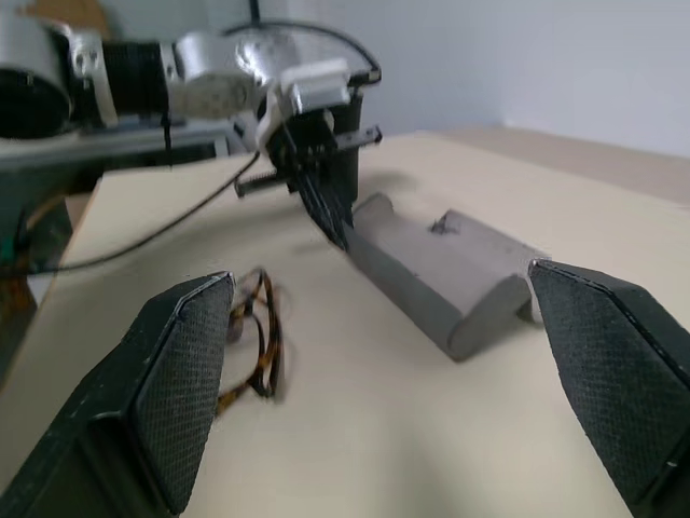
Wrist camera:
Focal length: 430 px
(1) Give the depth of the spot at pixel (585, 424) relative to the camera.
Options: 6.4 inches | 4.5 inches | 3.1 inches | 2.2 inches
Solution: 3.1 inches
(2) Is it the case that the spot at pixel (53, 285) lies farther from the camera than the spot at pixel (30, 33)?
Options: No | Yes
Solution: Yes
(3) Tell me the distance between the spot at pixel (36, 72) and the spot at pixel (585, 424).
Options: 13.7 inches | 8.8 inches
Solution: 13.7 inches
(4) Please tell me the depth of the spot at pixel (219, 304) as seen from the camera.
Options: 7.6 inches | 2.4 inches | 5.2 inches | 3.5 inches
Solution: 3.5 inches
